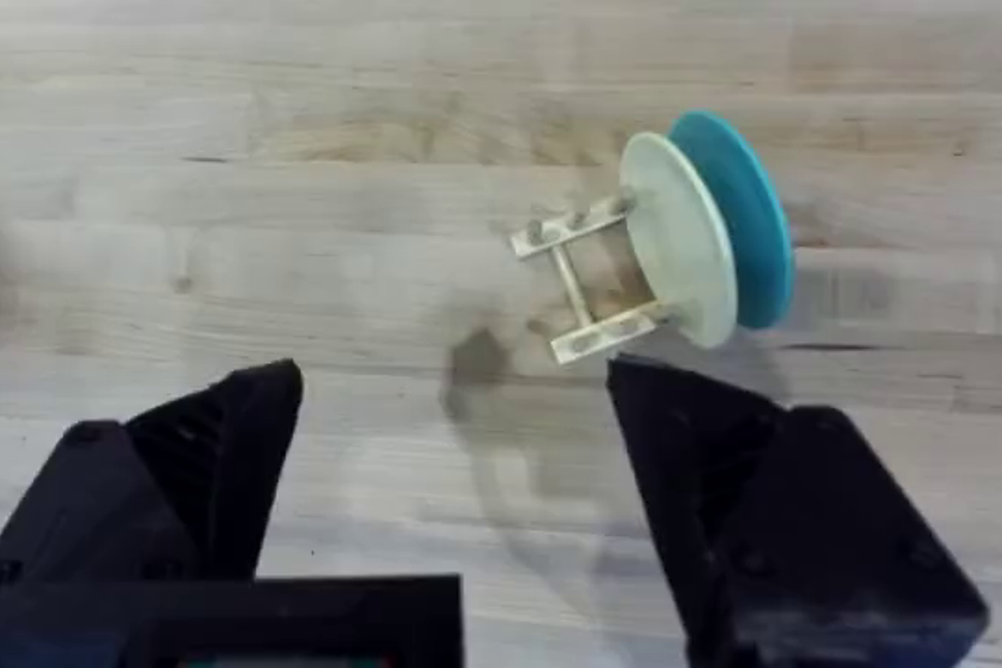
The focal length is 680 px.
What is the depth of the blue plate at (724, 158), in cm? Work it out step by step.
Actual size ≈ 10.2 cm
Edges: (703, 111), (780, 318)
Apparent size = √((780 − 703)² + (318 − 111)²) = 221 px
Depth = focal length × actual size / apparent size = 680 × 10.2 / 221 = 31.4 cm
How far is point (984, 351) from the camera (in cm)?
38.3
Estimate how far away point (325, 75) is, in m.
0.44
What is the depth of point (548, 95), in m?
0.42
